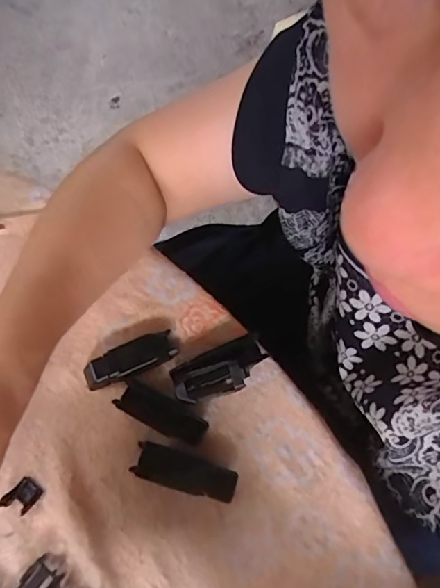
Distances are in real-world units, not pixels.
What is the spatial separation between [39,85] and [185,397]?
56.36 inches

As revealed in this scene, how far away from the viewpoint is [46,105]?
4.598 ft

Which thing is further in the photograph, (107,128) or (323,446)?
(107,128)

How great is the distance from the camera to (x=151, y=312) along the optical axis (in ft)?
1.151

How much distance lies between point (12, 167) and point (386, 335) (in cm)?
125.9

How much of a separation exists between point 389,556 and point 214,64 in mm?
1640

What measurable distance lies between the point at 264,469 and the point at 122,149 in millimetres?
248

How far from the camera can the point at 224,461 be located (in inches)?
11.88

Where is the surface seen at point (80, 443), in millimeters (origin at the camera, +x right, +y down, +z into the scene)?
(-95, 102, 314)

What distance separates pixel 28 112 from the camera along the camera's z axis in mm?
1372

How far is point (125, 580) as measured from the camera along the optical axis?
0.915 feet

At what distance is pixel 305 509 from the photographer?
29.0 centimetres

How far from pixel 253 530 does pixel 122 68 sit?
1.544 metres

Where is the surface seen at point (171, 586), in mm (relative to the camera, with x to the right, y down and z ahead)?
(-29, 177, 277)

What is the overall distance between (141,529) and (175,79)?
1.515 meters

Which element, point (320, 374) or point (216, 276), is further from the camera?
point (216, 276)

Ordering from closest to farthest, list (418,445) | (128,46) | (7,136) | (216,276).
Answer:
(418,445) → (216,276) → (7,136) → (128,46)

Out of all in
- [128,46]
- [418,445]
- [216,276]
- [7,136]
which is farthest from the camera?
[128,46]

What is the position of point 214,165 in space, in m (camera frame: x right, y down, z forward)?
(-0.004, -0.091, 0.324)

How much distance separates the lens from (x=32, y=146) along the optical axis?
1.326m

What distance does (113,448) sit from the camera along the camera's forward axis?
1.021 ft

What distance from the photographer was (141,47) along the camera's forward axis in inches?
60.55
